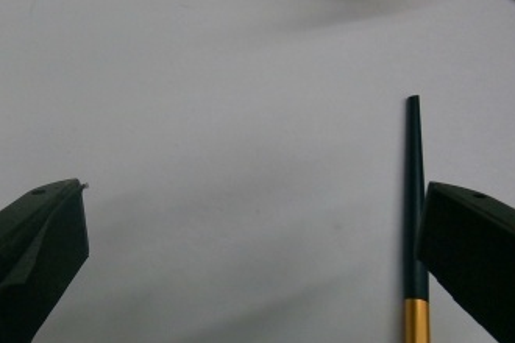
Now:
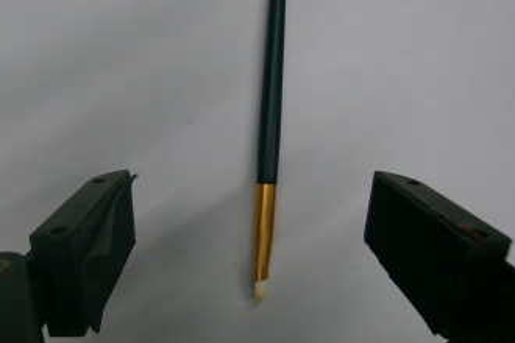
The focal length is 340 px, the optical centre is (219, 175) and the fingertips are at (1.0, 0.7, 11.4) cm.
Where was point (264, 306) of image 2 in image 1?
out of view
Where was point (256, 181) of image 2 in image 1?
[404, 297]
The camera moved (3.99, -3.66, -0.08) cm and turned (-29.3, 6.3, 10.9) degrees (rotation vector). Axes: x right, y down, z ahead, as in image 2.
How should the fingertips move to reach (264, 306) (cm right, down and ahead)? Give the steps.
In image 1: out of view, so can't triangulate
Depth ≈ 12.8 cm
Right of the camera = (x − centre x) × depth ÷ focal length = (264 − 219) × 12.8 ÷ 340 = 1.7 cm
Down from the camera = (y − centre y) × depth ÷ focal length = (306 − 175) × 12.8 ÷ 340 = 4.9 cm
Offset = (right, down, depth) − fingertips = (1.7, 4.9, 12.8) − (1.0, 0.7, 11.4) = (0.7, 4.2, 1.4) cm
If I closed now, would that point be between the fingertips? no
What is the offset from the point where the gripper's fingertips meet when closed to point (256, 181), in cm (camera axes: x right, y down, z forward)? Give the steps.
In image 1: (404, 297)
Lens distortion: small
Without the rotation = (404, 297) rotated by (29.3, -6.3, -10.9) degrees = (356, 86)
Disparity in x = 356 − 256 = 100 px
Pixels from centre = 356 − 219 = 137 px
Depth = (focal length × move right − pixels from centre × move ahead) ÷ disparity = (340 × 3.99 − 137 × (-0.08)) ÷ 100 = (1356.6 − (-10.96)) ÷ 100 = 1367.56 ÷ 100 = 13.7 cm
Right of the camera = (x − centre x) × depth ÷ focal length = (256 − 219) × 13.7 ÷ 340 = 1.5 cm
Down from the camera = (y − centre y) × depth ÷ focal length = (181 − 175) × 13.7 ÷ 340 = 0.2 cm
Offset = (right, down, depth) − fingertips = (1.5, 0.2, 13.7) − (1.0, 0.7, 11.4) = (0.5, -0.5, 2.3) cm
If I closed now, would that point be between the fingertips? no
